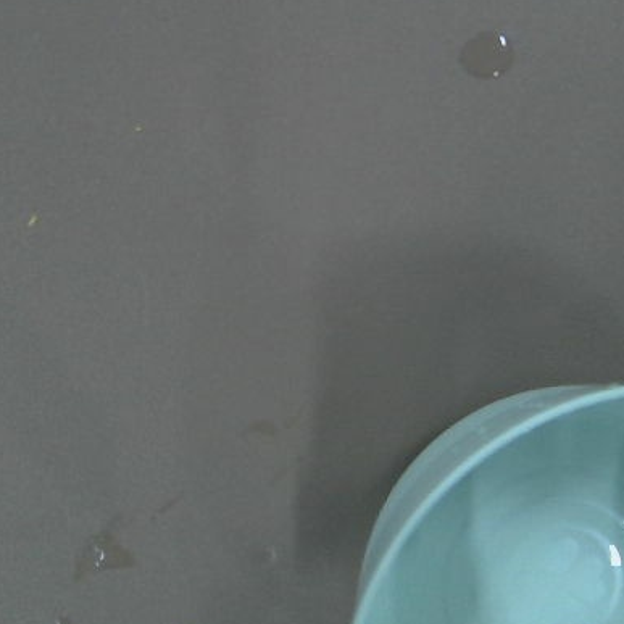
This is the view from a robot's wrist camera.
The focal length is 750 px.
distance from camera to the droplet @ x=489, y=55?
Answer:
It's about 7.2 inches away.
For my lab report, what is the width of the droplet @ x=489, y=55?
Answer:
It's about 0.5 inches across.
